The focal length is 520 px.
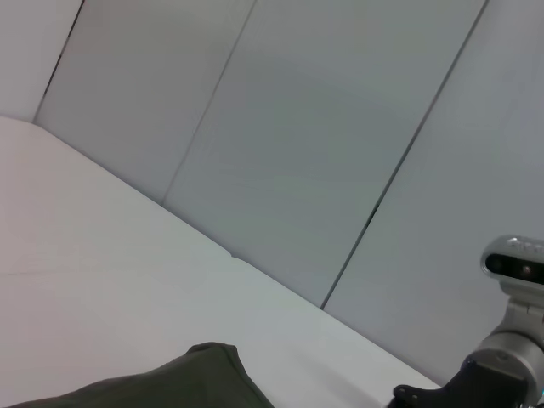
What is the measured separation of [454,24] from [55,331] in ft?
2.23

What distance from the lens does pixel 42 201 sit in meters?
0.72

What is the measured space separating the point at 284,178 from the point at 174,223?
0.21m

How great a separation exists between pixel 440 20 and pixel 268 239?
0.44 meters

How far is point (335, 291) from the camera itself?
0.85 metres

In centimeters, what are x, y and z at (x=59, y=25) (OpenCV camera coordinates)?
(-41.7, -36.7, 105.6)

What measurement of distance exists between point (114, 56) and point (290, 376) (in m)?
0.74

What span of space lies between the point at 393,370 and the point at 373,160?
1.046 ft

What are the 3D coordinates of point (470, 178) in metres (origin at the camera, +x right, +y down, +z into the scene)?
(0.301, -0.043, 0.769)

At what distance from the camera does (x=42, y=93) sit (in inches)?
43.18

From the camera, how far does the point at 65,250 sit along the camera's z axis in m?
0.61

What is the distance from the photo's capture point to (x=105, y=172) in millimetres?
1018

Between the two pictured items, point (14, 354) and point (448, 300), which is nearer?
point (14, 354)

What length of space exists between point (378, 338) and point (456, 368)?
0.392ft

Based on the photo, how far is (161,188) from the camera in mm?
986

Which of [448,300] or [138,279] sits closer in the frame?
[138,279]

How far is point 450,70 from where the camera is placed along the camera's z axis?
778 millimetres

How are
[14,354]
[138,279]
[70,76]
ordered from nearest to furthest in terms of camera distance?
[14,354]
[138,279]
[70,76]

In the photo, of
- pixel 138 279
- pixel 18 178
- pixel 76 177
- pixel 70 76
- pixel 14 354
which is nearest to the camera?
pixel 14 354

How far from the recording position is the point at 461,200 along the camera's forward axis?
77.4 centimetres

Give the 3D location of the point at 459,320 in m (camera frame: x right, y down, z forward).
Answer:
(0.287, 0.169, 0.777)

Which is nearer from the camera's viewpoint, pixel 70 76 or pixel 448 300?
pixel 448 300

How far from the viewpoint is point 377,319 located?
2.697 feet
